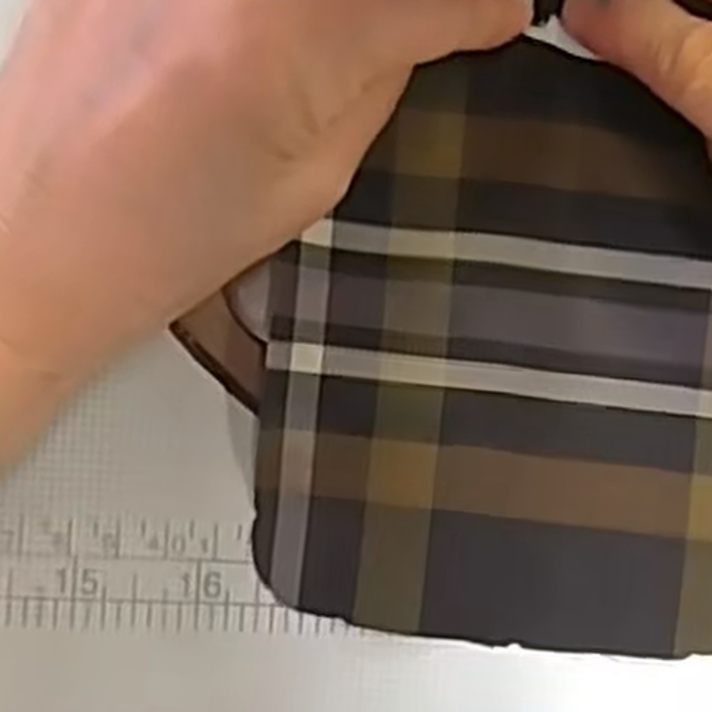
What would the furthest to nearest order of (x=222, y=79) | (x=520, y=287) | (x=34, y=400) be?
(x=520, y=287), (x=34, y=400), (x=222, y=79)

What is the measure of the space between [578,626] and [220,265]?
0.348 ft

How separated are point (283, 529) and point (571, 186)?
0.096 m

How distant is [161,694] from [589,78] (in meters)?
0.158

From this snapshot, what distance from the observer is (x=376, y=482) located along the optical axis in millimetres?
243

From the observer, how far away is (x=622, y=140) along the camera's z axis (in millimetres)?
243

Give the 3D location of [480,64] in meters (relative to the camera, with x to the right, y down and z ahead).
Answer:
(0.027, -0.062, 0.248)

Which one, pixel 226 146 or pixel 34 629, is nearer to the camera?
pixel 226 146

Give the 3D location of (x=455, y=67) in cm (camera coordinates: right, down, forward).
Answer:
(2.2, -6.1, 24.8)

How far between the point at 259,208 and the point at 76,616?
0.317 feet

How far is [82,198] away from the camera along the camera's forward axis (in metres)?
0.202

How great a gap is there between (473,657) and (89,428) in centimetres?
9.4

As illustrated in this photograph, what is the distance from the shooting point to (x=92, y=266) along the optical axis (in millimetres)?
209

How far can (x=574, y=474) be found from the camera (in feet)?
0.798

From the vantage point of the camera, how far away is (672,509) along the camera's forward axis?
24.0 cm

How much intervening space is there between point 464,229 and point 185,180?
70 millimetres

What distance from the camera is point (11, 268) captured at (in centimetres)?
20.9

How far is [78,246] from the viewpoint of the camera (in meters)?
0.206

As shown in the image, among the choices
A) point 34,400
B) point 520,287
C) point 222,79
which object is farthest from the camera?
point 520,287

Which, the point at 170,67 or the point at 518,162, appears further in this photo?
the point at 518,162

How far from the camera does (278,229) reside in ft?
0.715

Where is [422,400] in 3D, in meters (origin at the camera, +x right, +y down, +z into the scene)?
(0.014, 0.009, 0.242)
